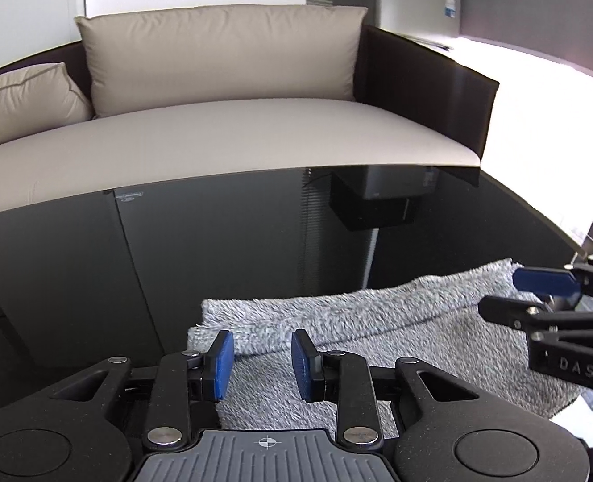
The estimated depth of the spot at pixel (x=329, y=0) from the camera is 1.463 metres.
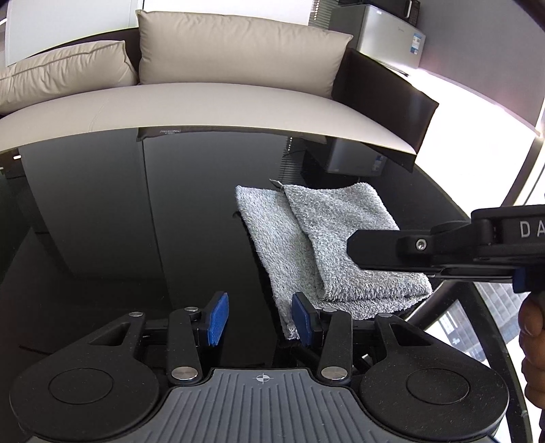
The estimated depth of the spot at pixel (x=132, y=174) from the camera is 0.287 metres.
